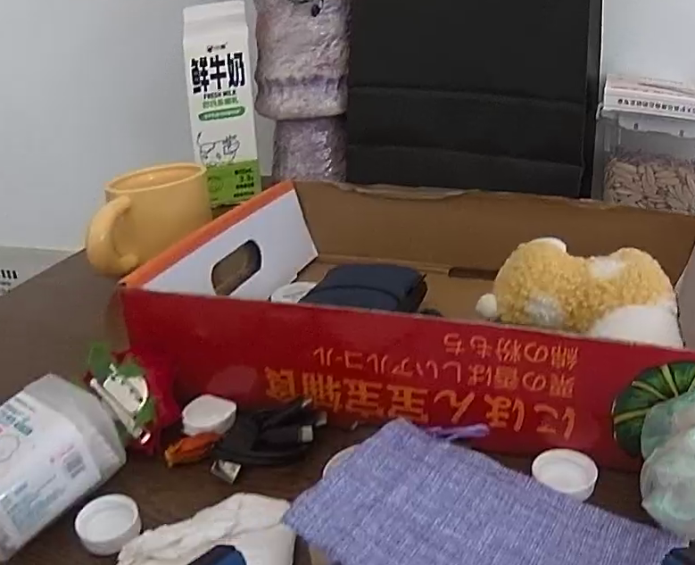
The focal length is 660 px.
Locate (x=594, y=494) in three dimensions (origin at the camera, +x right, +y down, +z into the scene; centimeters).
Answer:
(10.9, 9.3, 27.0)

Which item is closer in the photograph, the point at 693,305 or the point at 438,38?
the point at 693,305

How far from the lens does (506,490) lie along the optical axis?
0.850 feet

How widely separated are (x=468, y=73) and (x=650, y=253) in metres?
0.281

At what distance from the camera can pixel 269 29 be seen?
27.44 inches

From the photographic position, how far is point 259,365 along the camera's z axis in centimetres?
32.9

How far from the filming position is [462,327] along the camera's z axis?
0.920 feet

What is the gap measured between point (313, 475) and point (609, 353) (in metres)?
0.145

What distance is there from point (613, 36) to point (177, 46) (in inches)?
23.19

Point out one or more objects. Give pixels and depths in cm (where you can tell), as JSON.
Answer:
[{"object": "plush toy", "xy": [584, 289], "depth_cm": 33.5}, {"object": "crumpled tissue", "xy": [266, 549], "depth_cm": 24.4}, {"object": "red cardboard box", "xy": [446, 369], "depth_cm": 29.2}, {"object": "clear cotton-swab jar", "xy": [22, 463]}, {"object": "purple woven pouch", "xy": [500, 557], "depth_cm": 23.1}]

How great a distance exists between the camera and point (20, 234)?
1.217 m

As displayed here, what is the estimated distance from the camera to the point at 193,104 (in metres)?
0.705

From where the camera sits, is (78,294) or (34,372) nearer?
(34,372)

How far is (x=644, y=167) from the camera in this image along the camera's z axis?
57.8cm

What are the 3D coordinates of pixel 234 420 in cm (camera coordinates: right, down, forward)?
(-6.0, 7.0, 33.5)

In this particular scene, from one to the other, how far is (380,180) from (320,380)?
1.405 ft

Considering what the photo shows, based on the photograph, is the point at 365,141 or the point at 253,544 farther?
the point at 365,141

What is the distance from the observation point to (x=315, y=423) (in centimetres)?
31.8
